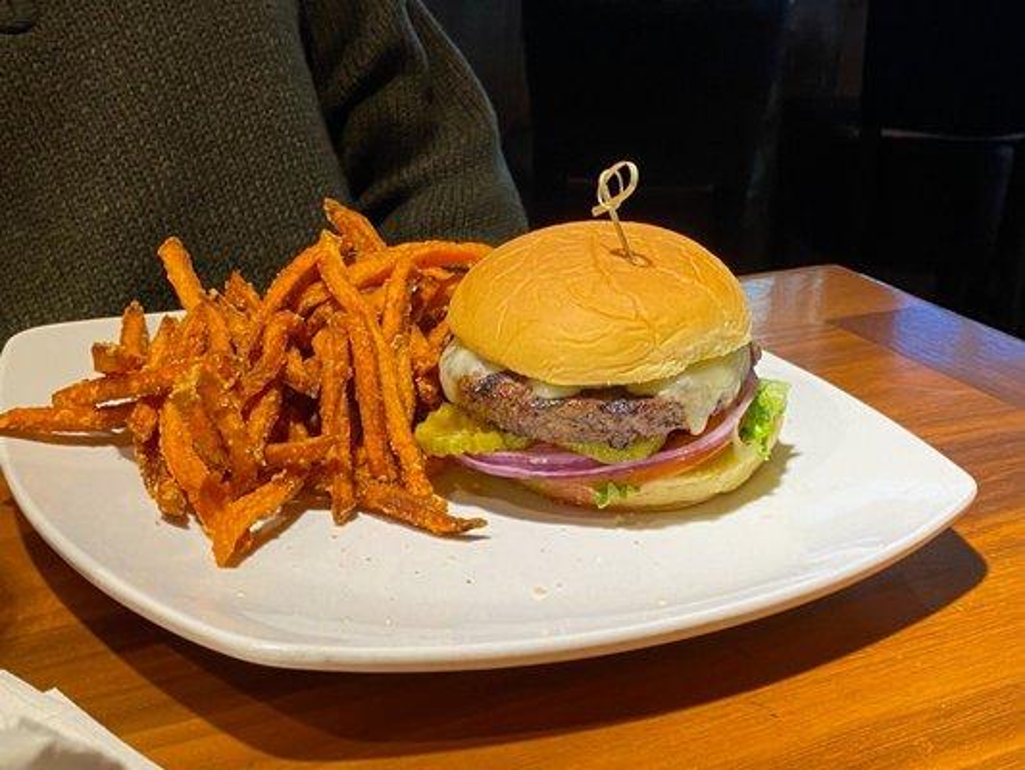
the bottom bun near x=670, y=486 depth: 612 mm
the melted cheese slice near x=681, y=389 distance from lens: 612 mm
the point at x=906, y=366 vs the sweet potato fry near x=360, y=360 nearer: the sweet potato fry near x=360, y=360
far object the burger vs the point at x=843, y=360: the point at x=843, y=360
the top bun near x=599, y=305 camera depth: 610 mm
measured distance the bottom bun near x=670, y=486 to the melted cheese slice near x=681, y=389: 33 mm
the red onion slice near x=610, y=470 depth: 609 mm
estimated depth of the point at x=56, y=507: 588 mm
